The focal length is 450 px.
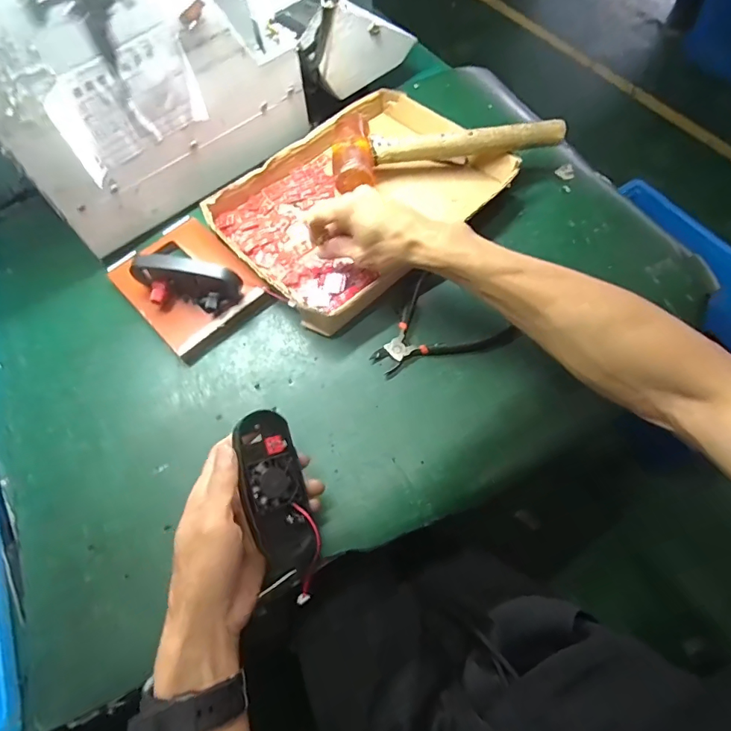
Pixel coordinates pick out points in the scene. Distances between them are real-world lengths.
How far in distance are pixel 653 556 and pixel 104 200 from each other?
772 millimetres

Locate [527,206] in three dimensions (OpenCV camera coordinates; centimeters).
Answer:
(19.9, -19.4, 54.9)

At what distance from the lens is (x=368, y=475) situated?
41.8 centimetres

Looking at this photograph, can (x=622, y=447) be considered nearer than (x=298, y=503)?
No

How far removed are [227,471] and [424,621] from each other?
0.263m

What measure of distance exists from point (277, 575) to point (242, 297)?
0.281 m

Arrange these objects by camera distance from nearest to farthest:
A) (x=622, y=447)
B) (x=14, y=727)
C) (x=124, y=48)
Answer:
(x=14, y=727)
(x=124, y=48)
(x=622, y=447)

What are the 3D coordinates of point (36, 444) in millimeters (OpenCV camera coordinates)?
(-324, 78, 442)

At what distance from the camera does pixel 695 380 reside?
1.051 feet

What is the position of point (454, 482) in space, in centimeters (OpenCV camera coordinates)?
(8.3, 10.8, 41.6)

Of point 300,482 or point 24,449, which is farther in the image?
point 24,449

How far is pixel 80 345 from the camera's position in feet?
1.619

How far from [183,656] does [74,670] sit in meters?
0.135

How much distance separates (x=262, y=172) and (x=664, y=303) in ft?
1.596

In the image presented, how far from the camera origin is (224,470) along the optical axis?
33.9 centimetres

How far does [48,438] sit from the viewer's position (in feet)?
1.464

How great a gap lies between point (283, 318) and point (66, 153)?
0.834ft

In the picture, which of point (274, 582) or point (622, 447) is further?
point (622, 447)

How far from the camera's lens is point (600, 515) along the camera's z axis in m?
0.599

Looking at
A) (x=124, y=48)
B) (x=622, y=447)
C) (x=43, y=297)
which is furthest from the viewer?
(x=622, y=447)

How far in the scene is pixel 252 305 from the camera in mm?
494

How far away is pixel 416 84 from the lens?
664 mm

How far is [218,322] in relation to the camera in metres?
0.481
